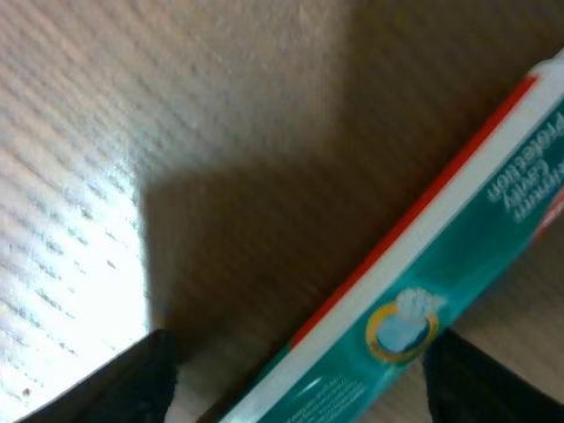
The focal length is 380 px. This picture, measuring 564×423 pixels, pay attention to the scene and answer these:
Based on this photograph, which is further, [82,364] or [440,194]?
[82,364]

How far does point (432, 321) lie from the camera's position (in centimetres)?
7.7

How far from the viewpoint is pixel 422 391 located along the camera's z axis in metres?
0.103

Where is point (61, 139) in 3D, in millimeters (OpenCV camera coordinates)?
(-47, -15, 82)

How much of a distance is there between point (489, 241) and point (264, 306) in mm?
52

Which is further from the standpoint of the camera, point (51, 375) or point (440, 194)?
point (51, 375)

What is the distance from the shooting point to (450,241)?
72mm

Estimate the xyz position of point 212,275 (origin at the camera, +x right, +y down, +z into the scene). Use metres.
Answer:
(-0.016, 0.015, 0.091)

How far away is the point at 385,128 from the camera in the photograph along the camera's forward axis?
83mm

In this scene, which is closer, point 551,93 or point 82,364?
point 551,93

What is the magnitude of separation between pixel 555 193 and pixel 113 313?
0.099 metres

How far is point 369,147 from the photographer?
0.084 meters

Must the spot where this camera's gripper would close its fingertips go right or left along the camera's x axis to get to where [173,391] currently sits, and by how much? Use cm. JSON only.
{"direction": "left", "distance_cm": 2.8}

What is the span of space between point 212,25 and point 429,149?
5.3 centimetres

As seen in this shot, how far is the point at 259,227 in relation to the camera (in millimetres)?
88

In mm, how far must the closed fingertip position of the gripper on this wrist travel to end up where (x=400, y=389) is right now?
34

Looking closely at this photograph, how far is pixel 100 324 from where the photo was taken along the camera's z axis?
0.094 metres

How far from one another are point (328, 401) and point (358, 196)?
0.046 m

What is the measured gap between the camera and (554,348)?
0.100 meters

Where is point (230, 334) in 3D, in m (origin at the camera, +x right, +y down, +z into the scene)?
(-0.013, 0.031, 0.095)

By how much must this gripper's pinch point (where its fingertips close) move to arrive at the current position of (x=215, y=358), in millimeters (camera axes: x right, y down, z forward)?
(-19, 3, 2)

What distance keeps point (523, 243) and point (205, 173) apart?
67 millimetres

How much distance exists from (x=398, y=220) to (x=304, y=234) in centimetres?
2.2

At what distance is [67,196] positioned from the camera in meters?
0.085
